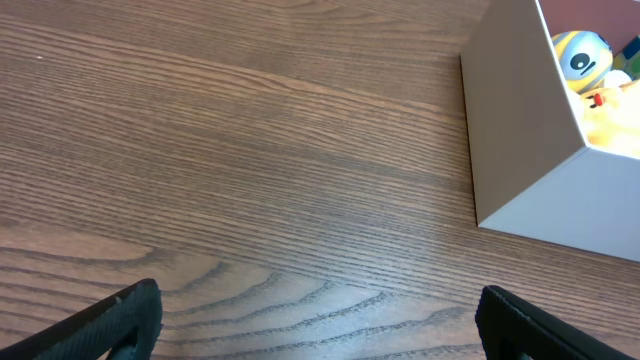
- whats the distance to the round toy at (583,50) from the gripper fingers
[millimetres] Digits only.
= 298
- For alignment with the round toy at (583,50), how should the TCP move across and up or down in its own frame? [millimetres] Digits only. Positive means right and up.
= (209, 53)
